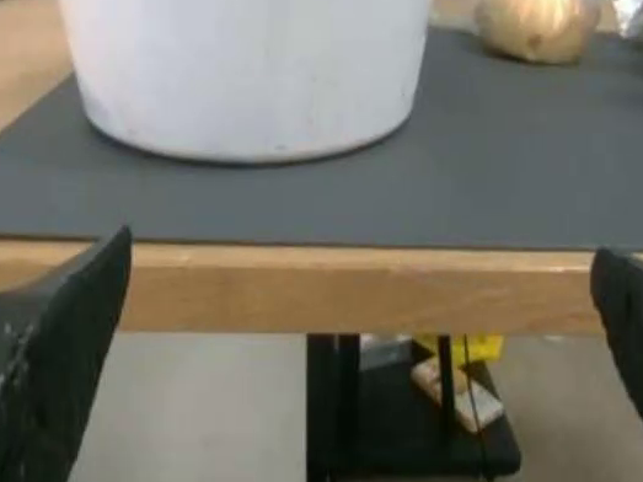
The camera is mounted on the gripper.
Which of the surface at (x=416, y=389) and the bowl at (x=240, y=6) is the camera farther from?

It would be the surface at (x=416, y=389).

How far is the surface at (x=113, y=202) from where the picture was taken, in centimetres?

Around 27 centimetres.

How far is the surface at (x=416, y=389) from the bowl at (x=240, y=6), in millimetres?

Somewhere around 1164 millimetres.

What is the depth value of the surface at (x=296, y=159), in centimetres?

Roughly 31 centimetres.

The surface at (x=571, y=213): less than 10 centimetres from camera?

no

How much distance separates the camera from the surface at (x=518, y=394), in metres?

The depth is 1.47 metres.

